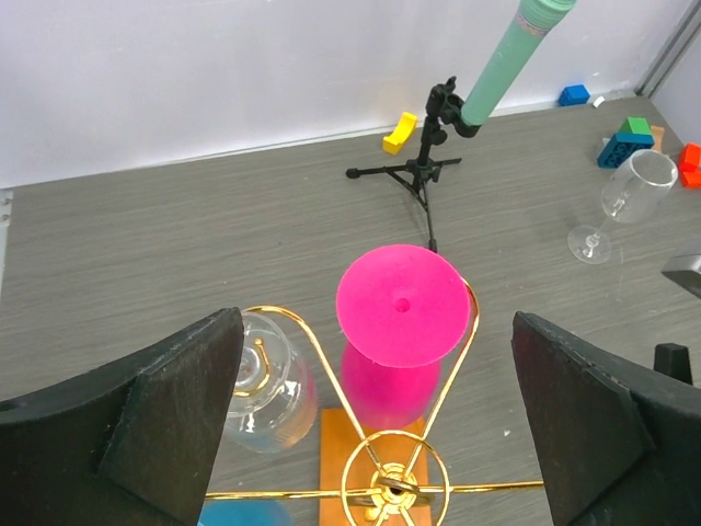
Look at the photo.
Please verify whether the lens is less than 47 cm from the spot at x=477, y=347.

no

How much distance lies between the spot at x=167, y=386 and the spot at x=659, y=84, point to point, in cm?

105.8 cm

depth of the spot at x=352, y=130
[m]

0.806 m

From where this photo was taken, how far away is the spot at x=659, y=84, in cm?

86.3 cm

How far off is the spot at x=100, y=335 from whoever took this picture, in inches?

24.4 in

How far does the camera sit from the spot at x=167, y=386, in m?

0.101 m

